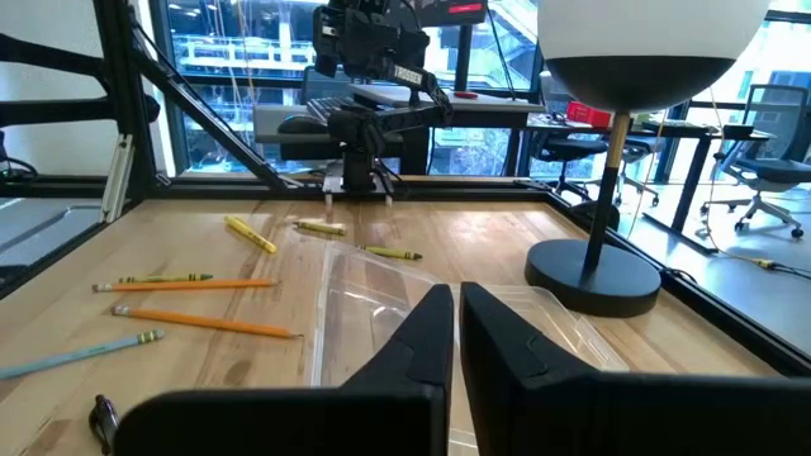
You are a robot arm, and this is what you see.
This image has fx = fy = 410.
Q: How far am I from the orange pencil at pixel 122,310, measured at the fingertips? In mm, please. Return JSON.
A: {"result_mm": 412}
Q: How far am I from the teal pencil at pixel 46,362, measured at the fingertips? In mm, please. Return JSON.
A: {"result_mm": 379}
